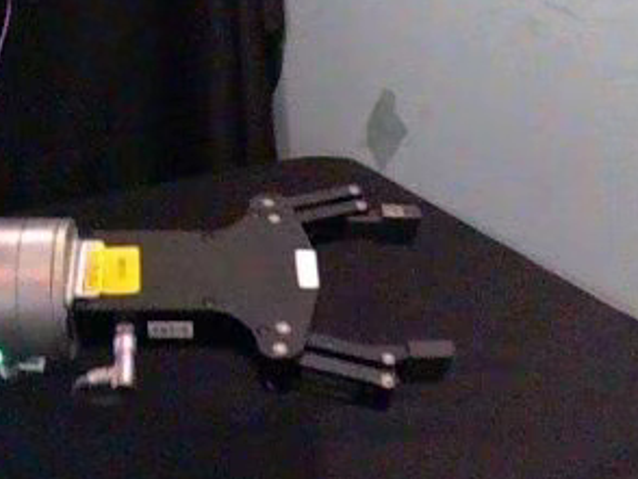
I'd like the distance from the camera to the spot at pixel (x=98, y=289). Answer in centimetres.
Close to 32.8 centimetres.
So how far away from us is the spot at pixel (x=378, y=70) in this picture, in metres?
I'd say 0.797 metres.
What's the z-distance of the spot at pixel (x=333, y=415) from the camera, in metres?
Its depth is about 0.477 metres.
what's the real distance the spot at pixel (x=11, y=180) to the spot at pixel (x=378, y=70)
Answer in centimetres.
41.1 centimetres or so.
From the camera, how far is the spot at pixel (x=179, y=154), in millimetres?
The spot at pixel (x=179, y=154) sits about 997 millimetres away.
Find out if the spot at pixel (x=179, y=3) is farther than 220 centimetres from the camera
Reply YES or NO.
NO
